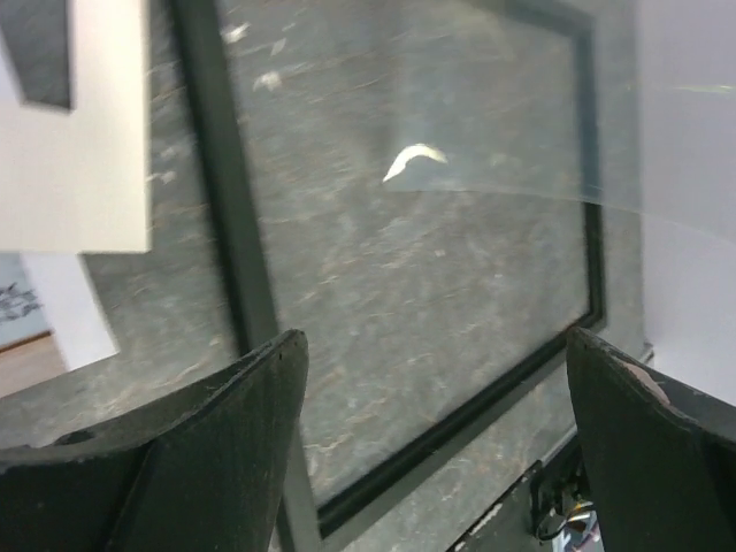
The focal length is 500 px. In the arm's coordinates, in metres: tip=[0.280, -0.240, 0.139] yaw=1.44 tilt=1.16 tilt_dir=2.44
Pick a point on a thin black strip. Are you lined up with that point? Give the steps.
Thin black strip: pixel (228, 183)
Going straight down, the gripper lands at: (222, 319)
Offset right in the picture ≈ -0.004 m
Offset up in the picture ≈ 0.060 m
Picture right, in the arm's axes = (cos(yaw), sin(yaw)) = (cos(1.44), sin(1.44)) = (0.130, 0.991)
Picture up, in the arm's axes = (-sin(yaw), cos(yaw)) = (-0.991, 0.130)
Move = offset right * picture right + offset up * picture up = -0.004 * (0.130, 0.991) + 0.060 * (-0.991, 0.130) = (-0.060, 0.004) m
Target = tip + move = (0.280, -0.240) + (-0.060, 0.004) = (0.220, -0.236) m
Distance to move = sqrt((-0.060)^2 + 0.004^2) = 0.060 m
Lined up (within 0.02 m)? 0.060 >= 0.02, so no
